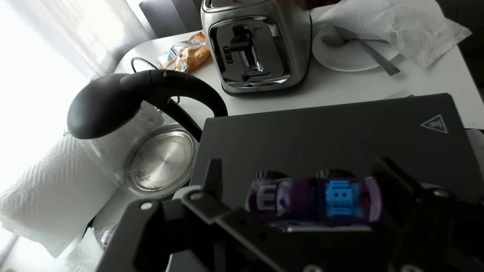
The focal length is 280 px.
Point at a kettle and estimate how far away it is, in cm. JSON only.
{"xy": [128, 139], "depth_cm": 49.1}
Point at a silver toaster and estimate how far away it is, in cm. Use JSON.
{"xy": [256, 29], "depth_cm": 43.5}
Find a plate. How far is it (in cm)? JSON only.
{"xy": [346, 59], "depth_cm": 52.3}
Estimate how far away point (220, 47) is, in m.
0.471
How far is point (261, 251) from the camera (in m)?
0.079
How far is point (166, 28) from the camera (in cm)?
98.1
